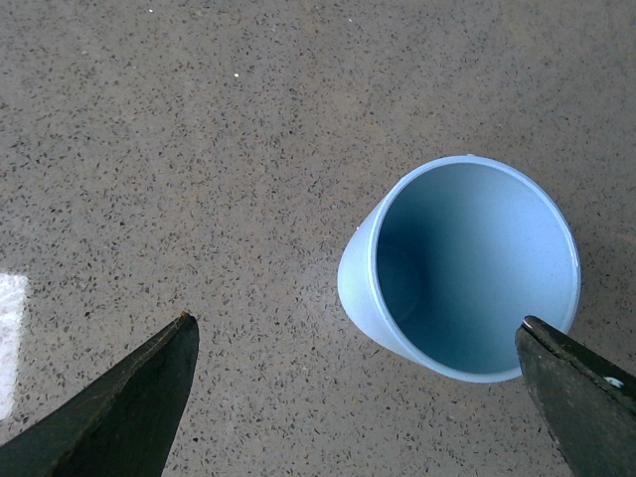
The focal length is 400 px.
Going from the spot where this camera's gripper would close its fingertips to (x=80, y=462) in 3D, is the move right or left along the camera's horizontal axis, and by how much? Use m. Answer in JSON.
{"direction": "left", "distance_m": 0.045}

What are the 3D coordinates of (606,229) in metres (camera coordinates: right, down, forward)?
(0.197, -0.010, 0.268)

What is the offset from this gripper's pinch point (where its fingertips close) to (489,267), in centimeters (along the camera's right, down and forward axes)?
(6.6, -1.1, 7.1)

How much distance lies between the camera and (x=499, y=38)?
11.43 inches

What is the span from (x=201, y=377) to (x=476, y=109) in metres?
0.244

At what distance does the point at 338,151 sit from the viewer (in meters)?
0.247

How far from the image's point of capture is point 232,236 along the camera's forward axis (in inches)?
8.81

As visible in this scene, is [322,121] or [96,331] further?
[322,121]

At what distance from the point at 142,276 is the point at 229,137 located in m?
0.094

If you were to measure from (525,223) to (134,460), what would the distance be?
0.144 meters

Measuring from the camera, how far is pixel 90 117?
22.5 cm

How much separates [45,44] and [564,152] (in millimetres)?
341

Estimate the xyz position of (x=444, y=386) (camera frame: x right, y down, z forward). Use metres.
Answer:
(0.073, 0.081, 0.226)

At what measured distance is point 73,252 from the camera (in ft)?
0.680

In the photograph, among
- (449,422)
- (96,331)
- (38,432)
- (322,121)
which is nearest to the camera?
(38,432)

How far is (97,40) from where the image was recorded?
237 millimetres

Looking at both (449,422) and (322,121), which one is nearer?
(449,422)

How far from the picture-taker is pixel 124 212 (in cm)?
21.6

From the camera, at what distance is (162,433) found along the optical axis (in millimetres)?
84

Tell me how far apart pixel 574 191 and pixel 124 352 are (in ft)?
0.979

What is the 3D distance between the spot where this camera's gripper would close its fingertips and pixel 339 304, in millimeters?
124

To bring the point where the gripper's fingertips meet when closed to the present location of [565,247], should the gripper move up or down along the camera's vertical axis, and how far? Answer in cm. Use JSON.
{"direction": "up", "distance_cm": 2.0}

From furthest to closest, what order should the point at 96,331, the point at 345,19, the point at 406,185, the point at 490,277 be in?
the point at 345,19 → the point at 96,331 → the point at 490,277 → the point at 406,185

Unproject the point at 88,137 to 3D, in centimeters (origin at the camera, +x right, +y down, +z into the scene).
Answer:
(-12.9, -6.0, 22.3)

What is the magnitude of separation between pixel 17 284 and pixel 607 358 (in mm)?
342

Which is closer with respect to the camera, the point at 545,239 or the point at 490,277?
the point at 545,239

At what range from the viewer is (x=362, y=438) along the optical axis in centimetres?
21.2
